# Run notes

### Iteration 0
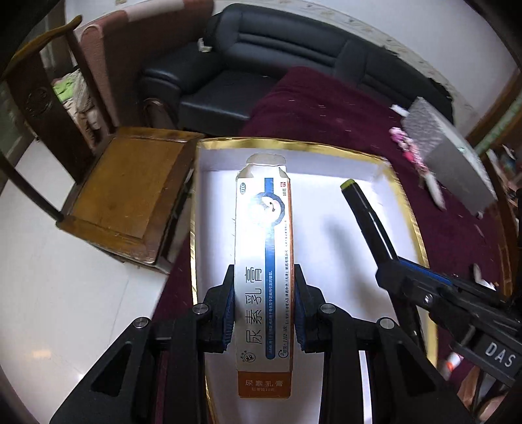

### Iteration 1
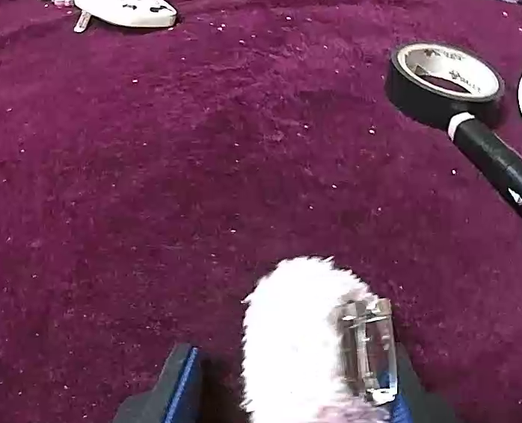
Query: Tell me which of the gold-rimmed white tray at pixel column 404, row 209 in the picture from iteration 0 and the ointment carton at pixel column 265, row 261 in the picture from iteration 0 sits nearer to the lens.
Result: Between the gold-rimmed white tray at pixel column 404, row 209 in the picture from iteration 0 and the ointment carton at pixel column 265, row 261 in the picture from iteration 0, the one more in the foreground is the ointment carton.
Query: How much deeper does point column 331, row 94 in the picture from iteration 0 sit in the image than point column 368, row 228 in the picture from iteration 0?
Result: Seen from the camera, point column 331, row 94 in the picture from iteration 0 lies further off than point column 368, row 228 in the picture from iteration 0 by about 21.5 centimetres.
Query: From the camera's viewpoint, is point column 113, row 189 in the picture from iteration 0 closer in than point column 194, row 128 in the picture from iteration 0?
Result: Yes
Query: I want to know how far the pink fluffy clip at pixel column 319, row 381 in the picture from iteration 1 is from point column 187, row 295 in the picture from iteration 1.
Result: Straight-line distance, the pink fluffy clip at pixel column 319, row 381 in the picture from iteration 1 to point column 187, row 295 in the picture from iteration 1: 6.5 centimetres.
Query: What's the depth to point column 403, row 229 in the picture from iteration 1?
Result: From the lens, point column 403, row 229 in the picture from iteration 1 is about 15.6 centimetres away.
